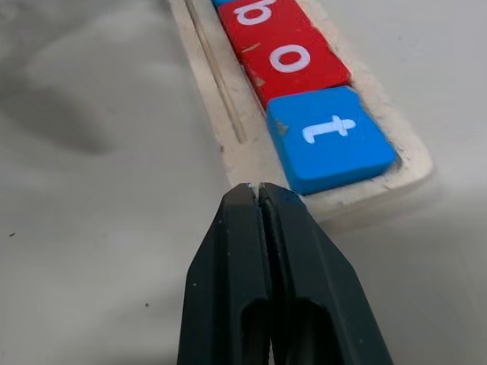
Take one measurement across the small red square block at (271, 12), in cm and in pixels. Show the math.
Real span ≈ 3.1 cm
Edges: (228, 32), (296, 1)
Span in the image = √((296 - 228)² + (32 - 1)²) = 75 px
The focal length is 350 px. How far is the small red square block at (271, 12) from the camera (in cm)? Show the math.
Distance from the camera = focal length · real span / span in the image = 350 · 3.1 / 75 = 14.5 cm
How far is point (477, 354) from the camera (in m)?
0.078
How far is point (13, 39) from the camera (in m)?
0.178
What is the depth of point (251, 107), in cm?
12.5
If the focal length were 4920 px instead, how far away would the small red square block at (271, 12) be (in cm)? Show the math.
Distance from the camera = focal length · real span / span in the image = 4920 · 3.1 / 75 = 203.4 cm
